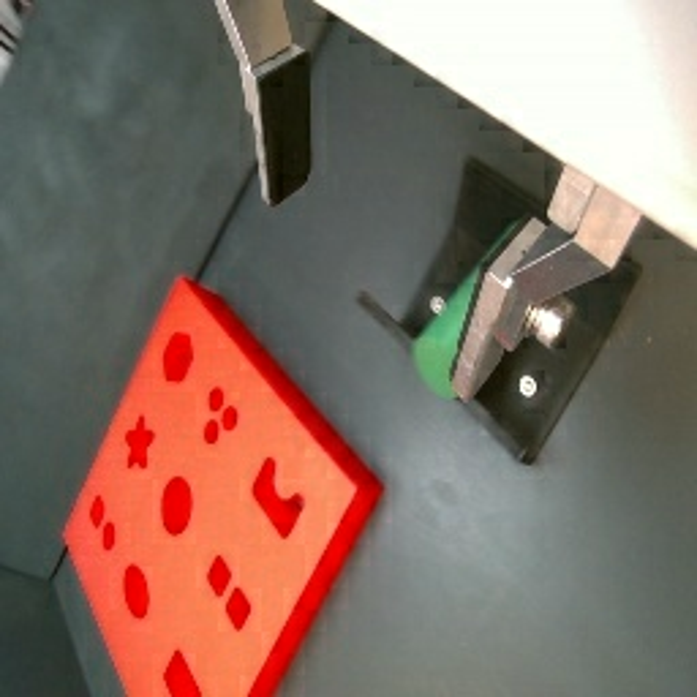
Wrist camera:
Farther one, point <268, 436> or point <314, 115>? Point <314, 115>.
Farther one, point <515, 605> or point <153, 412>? Point <153, 412>.
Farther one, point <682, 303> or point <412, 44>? Point <682, 303>.
